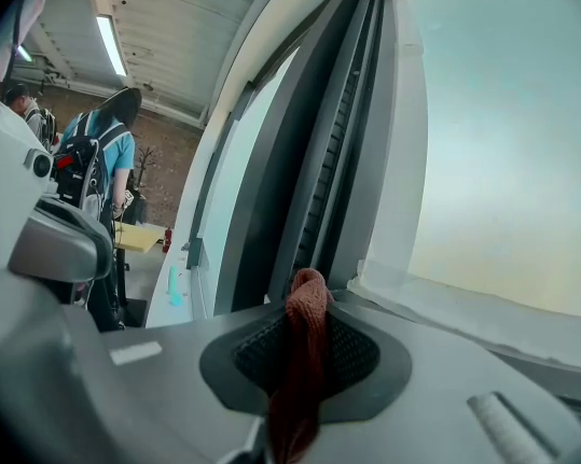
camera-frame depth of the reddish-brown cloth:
8.3 centimeters.
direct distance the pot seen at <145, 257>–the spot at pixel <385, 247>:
Not in frame.
